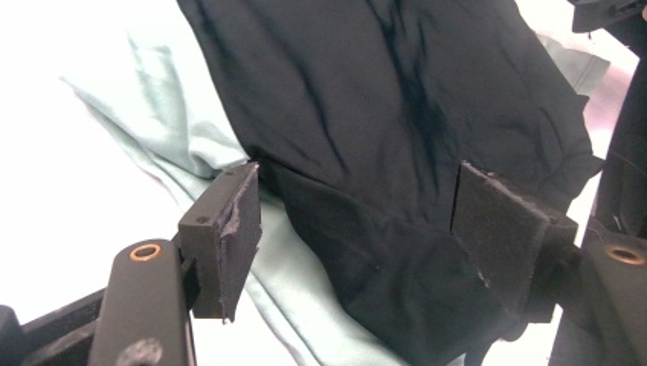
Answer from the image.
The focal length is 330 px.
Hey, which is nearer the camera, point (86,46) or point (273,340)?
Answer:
Point (273,340).
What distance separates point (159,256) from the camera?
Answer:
2.6 inches.
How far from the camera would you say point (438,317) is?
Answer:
6.1 inches.
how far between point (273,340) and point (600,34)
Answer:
18.2 inches.
